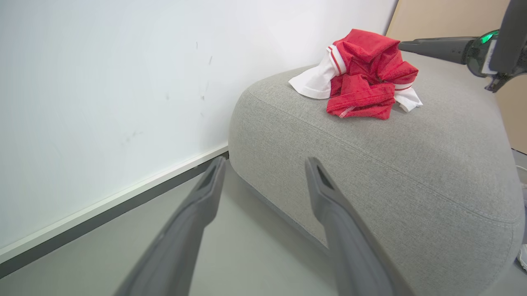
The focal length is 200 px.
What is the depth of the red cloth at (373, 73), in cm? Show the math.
Actual size ≈ 13.8 cm
Opposite edges: (369, 116), (377, 34)
Size in pixels = sqrt((377 - 369)^2 + (116 - 34)^2) = 82 px
Depth = focal length * actual size / size in pixels = 200 * 13.8 / 82 = 33.7 cm
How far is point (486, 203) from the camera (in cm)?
25.0
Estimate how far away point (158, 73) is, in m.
0.42
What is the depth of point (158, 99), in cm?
44.4
